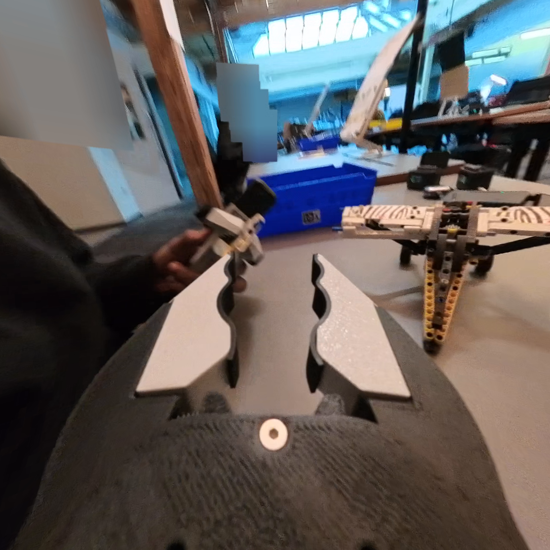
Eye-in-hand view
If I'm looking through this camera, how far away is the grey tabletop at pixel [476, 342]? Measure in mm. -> I'd say 223 mm.
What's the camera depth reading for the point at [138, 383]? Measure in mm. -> 64 mm, roughly.
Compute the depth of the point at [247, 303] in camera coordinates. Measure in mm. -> It's roughly 331 mm from the lens.
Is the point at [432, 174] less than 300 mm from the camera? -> no
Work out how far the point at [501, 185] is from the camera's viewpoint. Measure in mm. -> About 600 mm from the camera.
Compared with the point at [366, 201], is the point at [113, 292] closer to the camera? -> yes
